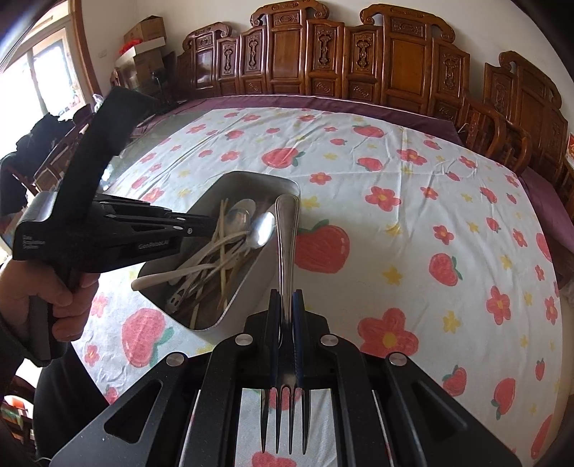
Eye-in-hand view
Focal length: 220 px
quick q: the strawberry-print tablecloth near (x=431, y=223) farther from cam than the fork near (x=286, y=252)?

Yes.

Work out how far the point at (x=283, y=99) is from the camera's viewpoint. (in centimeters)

102.3cm.

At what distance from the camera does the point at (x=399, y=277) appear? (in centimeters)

23.1cm.

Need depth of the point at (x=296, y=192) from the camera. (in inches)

10.4in.

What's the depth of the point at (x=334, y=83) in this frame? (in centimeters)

97.6cm.

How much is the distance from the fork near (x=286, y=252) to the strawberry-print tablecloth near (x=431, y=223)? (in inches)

9.8in.

